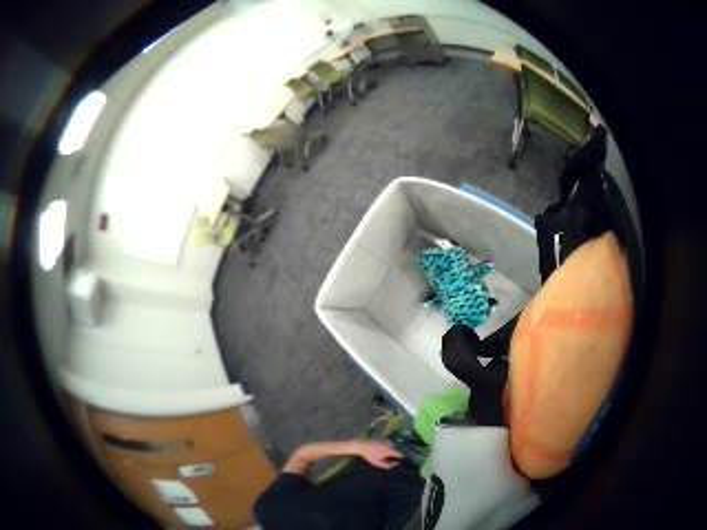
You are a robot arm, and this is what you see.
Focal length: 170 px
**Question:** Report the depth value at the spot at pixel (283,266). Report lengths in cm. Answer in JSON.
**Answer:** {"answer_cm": 169.3}

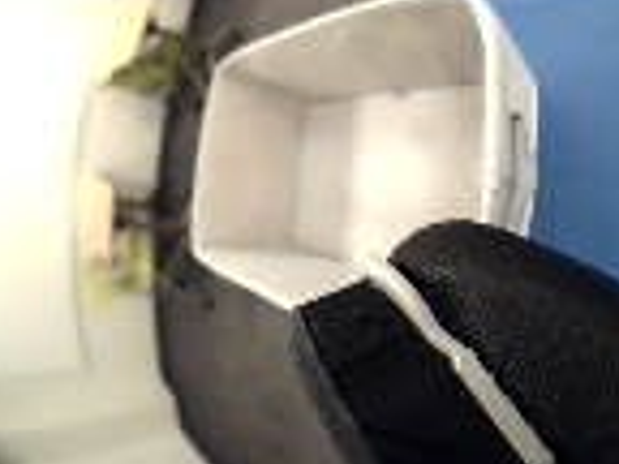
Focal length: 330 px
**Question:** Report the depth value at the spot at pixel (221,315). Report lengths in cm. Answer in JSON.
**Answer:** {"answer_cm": 213.9}

